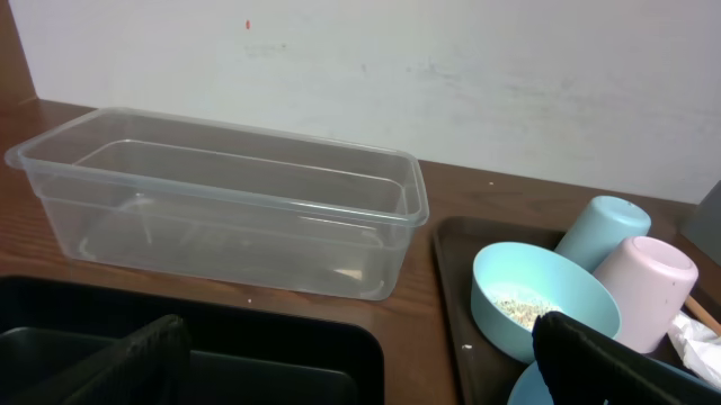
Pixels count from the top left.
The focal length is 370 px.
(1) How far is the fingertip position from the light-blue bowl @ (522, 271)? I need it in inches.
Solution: About 11.8 in.
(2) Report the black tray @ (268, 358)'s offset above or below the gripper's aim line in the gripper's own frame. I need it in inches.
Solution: 5.5 in down.
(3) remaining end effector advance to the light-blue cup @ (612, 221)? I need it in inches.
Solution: About 9.6 in.
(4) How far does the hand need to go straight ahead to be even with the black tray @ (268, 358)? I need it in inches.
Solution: About 4.4 in.
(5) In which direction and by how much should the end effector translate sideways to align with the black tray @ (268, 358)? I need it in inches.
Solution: 2.6 in left.
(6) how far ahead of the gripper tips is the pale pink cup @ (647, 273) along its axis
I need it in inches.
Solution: About 6.7 in.
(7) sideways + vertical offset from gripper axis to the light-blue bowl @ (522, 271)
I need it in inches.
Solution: 6.0 in right, then 5.6 in down.
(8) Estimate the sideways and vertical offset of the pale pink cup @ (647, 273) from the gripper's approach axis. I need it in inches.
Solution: 9.1 in right, then 4.3 in down.
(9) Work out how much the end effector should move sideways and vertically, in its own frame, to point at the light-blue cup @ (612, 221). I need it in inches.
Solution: 9.7 in right, then 4.0 in down.
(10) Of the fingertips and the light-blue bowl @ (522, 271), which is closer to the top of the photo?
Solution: The light-blue bowl @ (522, 271).
